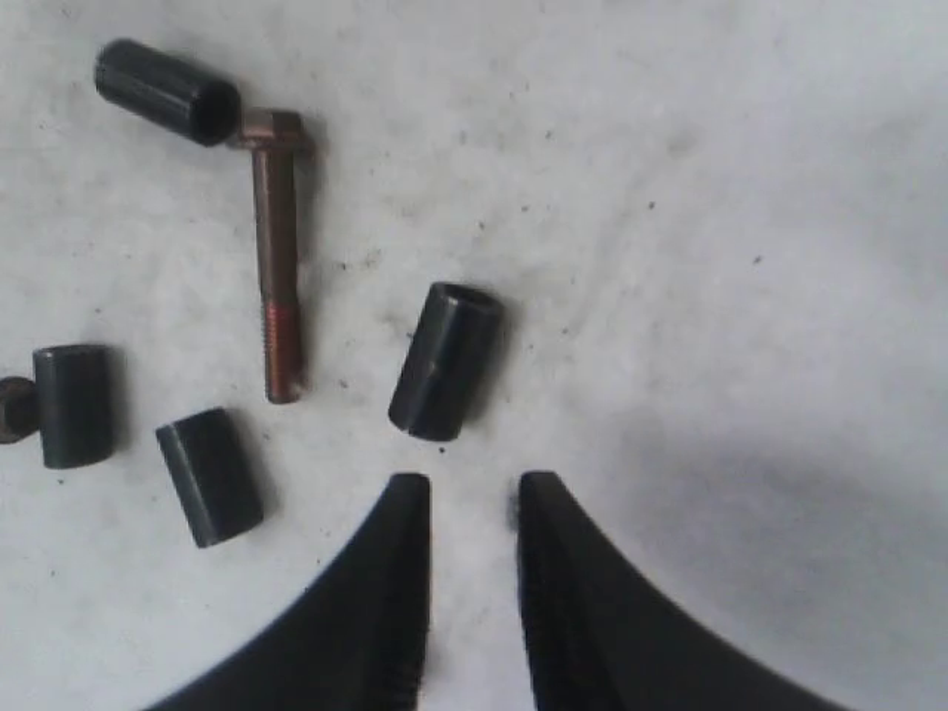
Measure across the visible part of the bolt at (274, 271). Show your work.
Real span ≈ 7.1 cm
Edge pixels: (274, 110), (274, 403)
Span in the image = 403 − 110 = 293 px
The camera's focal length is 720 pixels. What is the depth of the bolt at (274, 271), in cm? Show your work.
Distance = focal length × real span ÷ span in the image = 720 × 7.1 ÷ 293 = 17.4 cm
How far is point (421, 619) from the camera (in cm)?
10.3
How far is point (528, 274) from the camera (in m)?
0.164
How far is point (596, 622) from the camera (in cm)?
7.4
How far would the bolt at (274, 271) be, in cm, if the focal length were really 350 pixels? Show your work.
Distance = focal length × real span ÷ span in the image = 350 × 7.1 ÷ 293 = 8.5 cm
